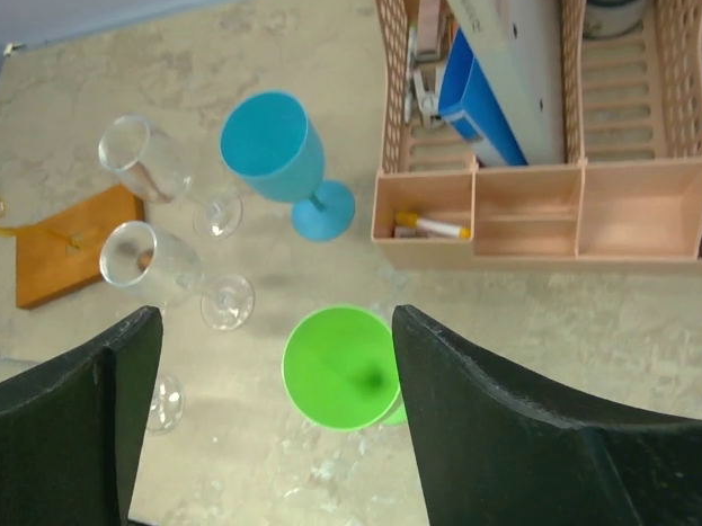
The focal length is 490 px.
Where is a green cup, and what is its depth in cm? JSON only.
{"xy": [340, 374], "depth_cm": 40.0}
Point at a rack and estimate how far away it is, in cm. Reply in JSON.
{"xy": [612, 211], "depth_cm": 40.4}
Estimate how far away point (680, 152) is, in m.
0.40
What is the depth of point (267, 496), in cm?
48.5
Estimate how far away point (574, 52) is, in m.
0.39
